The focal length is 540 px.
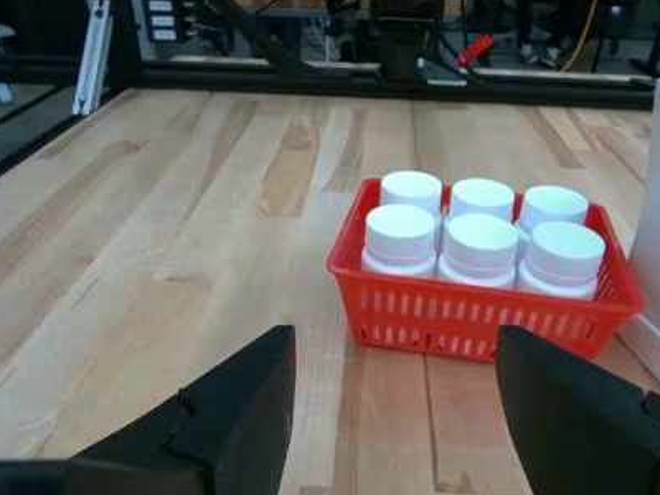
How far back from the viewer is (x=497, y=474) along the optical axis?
0.755 ft

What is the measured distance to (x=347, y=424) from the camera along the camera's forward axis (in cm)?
25.5

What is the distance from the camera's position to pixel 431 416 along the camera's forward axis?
10.16 inches

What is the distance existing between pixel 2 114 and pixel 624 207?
3351 millimetres

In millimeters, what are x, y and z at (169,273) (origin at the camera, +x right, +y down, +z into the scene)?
(-106, 17, 362)

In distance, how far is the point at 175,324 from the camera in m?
0.316

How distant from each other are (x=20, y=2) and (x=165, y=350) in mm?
3197

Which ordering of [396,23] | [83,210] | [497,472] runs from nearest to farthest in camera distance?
[497,472] → [83,210] → [396,23]

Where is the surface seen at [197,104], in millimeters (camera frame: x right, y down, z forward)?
(-160, -173, 667)

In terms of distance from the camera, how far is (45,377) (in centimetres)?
28.1

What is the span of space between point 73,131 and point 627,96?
2.197 feet

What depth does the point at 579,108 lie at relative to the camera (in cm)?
68.5

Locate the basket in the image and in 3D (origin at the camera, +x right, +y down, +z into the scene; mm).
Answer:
(469, 319), at (70, 36, 264)

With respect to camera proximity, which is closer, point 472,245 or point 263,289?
point 472,245

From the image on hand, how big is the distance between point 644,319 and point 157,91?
63.0cm

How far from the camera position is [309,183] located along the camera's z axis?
0.484 meters

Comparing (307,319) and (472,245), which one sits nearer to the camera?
(472,245)

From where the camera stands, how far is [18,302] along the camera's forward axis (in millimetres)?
334
